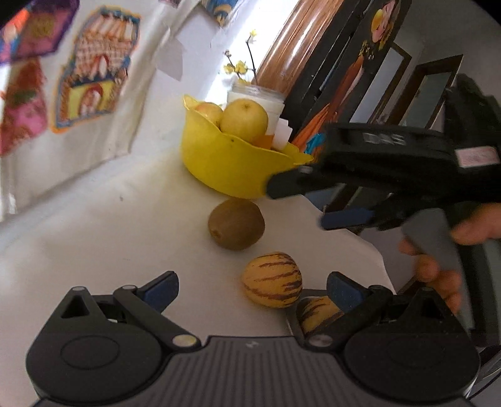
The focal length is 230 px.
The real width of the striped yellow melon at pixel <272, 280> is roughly 5.0 cm.
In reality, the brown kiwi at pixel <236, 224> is 5.8 cm wide.
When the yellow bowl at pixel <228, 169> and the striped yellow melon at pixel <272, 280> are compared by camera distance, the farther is the yellow bowl.
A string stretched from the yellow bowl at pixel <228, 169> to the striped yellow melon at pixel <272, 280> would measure 15.6 cm.
